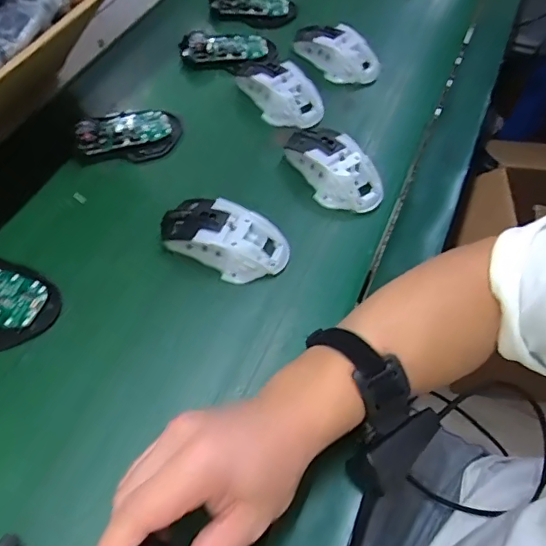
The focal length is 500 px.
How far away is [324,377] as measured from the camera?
1.063ft

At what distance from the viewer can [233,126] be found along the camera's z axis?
0.54 meters

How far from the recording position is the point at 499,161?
1.02 m

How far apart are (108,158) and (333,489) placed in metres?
0.37

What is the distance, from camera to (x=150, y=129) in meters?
0.52

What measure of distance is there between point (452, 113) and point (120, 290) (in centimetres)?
42.6

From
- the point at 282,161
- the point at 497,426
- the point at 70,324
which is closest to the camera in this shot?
the point at 70,324

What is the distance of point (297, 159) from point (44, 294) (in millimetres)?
268

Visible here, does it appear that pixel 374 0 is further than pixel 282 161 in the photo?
Yes

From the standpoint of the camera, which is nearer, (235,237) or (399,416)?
(399,416)

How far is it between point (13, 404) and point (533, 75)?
1.29 meters

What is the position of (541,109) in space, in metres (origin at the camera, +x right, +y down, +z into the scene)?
(0.712, -0.433, 1.314)

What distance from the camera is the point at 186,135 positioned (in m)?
0.53

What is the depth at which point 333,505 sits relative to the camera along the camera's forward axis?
1.094 ft

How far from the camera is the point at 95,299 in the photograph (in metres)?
0.42

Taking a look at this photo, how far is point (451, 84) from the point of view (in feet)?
1.97

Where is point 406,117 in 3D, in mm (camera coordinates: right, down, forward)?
(154, -179, 570)

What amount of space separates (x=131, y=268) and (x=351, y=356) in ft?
0.70

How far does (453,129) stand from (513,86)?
2.643 feet

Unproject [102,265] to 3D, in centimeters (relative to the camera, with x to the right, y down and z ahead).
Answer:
(-15.0, -0.7, 43.9)

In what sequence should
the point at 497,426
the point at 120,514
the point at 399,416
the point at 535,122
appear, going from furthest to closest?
the point at 535,122, the point at 497,426, the point at 399,416, the point at 120,514

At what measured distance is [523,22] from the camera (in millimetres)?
1042

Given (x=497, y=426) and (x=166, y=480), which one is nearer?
(x=166, y=480)
